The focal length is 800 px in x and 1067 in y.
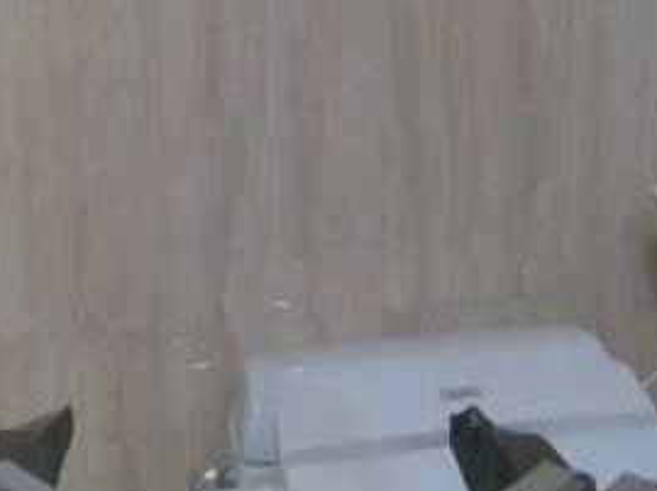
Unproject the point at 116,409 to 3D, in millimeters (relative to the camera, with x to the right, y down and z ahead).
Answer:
(-277, 158, 1001)

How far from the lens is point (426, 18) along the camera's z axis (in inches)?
40.75

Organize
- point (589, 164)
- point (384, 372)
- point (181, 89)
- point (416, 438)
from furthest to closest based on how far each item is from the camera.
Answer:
point (589, 164) → point (181, 89) → point (384, 372) → point (416, 438)

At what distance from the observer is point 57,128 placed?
0.950 m

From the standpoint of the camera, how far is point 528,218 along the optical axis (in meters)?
1.106

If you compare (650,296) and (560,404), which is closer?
(560,404)

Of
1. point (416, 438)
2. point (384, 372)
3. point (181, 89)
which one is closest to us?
point (416, 438)

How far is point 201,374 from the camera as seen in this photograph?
102.4 cm

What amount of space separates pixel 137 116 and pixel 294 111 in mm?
198

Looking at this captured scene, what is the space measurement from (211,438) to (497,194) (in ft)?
1.475

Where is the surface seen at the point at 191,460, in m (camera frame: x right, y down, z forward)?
(-0.184, 0.210, 1.032)

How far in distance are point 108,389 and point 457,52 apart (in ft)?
1.829

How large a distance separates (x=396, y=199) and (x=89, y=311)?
1.355ft

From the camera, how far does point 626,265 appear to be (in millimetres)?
1145

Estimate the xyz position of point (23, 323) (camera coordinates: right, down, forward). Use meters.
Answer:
(-0.390, 0.075, 0.969)

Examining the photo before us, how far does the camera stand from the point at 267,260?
3.370 ft

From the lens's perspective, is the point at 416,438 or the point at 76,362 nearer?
the point at 416,438

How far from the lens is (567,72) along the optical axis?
1.092 m

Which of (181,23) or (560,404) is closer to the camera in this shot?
(560,404)

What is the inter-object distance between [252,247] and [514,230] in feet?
1.163

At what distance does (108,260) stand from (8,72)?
0.215 metres

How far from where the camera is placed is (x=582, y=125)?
1107 millimetres

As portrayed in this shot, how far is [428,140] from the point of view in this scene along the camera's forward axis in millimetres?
1058
